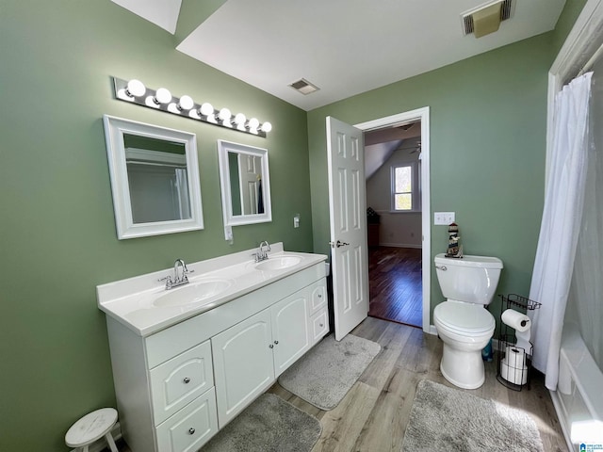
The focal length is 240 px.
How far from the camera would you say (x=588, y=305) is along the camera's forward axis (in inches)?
51.1

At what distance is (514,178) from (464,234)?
1.77 ft

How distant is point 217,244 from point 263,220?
506 mm

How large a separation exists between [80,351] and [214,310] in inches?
29.5

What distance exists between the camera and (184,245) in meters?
1.68

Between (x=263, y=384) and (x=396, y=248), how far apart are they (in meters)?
5.41

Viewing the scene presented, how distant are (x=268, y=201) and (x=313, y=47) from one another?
49.2 inches

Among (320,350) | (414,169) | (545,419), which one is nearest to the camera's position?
(545,419)

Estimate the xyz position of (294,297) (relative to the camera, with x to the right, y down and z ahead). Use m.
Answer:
(-0.05, 0.53, 1.79)

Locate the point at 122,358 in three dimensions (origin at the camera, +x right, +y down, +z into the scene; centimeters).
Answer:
(-93, 68, 125)

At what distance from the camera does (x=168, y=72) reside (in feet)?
5.28

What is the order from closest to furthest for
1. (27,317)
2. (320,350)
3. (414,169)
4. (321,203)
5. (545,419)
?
(27,317)
(545,419)
(320,350)
(321,203)
(414,169)

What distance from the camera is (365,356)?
201 cm

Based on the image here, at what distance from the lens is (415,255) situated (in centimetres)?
534

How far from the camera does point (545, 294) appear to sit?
150 centimetres

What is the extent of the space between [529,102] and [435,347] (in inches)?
79.8

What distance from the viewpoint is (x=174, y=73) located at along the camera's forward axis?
5.38 feet

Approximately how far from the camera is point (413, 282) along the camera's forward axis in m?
3.60

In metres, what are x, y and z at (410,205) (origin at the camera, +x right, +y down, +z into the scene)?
(2.73, -0.51, 6.05)

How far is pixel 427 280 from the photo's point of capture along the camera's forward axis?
225cm

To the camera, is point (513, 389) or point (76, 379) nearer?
point (76, 379)

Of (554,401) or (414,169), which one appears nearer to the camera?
(554,401)

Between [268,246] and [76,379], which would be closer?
[76,379]
